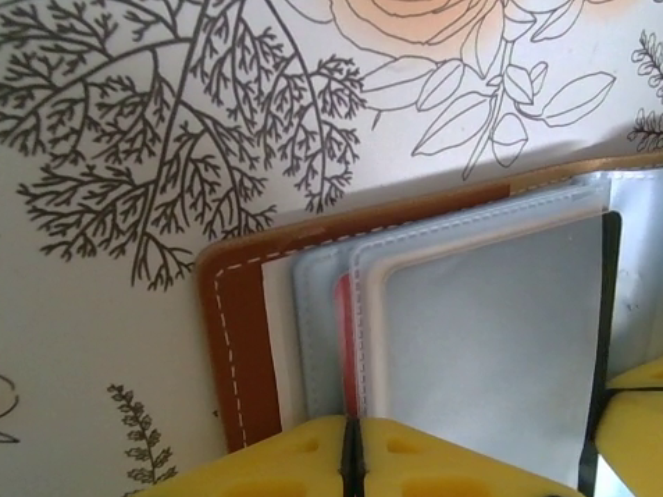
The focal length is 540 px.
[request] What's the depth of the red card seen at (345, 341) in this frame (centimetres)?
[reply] Approximately 9 cm.
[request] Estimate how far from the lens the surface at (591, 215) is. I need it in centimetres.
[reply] 11 cm or so.
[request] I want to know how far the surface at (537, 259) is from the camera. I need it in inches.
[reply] Maybe 4 in.
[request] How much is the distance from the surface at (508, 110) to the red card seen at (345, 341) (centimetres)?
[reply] Straight line: 5 cm.
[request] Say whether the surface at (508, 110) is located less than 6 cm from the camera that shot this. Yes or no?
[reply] no
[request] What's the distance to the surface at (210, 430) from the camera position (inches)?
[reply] I'd say 3 in.
